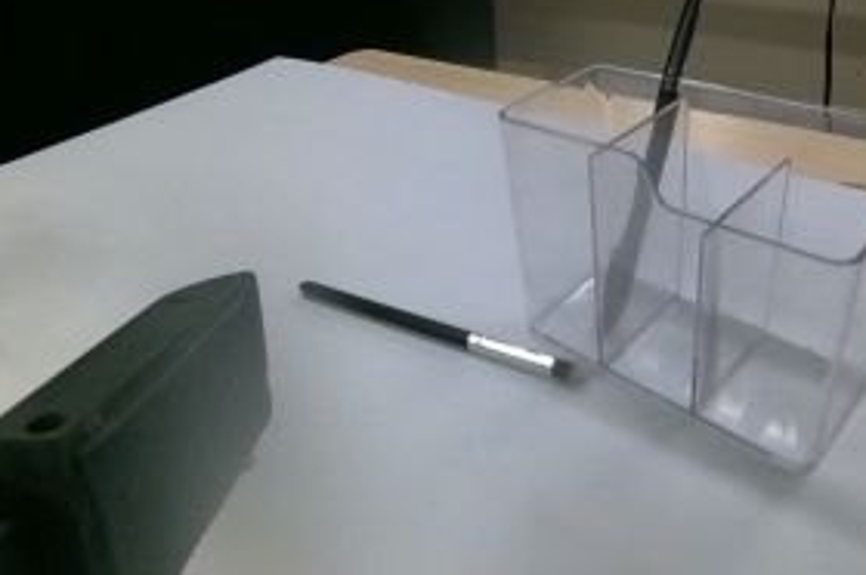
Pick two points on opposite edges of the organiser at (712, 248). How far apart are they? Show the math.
True size ≈ 11.2 cm
Edges: (649, 389), (726, 89)
Size in pixels = sqrt((726 - 649)^2 + (389 - 89)^2) = 310 px
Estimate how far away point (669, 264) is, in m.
0.214
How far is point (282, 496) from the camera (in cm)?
23.5
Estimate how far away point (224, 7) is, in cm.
94.2
